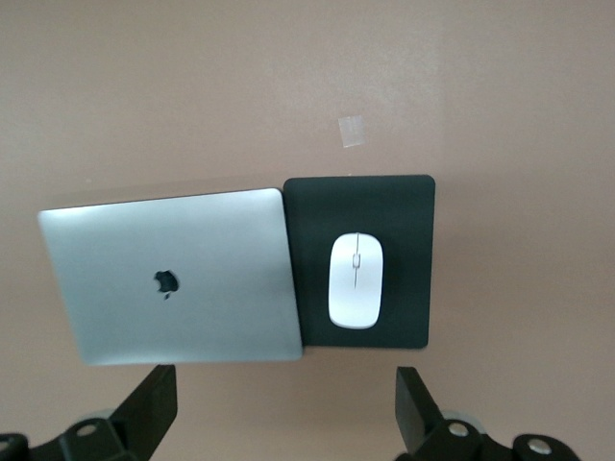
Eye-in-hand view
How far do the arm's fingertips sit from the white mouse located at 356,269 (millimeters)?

approx. 250 mm

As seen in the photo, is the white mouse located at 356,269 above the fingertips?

yes

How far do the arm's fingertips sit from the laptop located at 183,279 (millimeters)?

approx. 309 mm

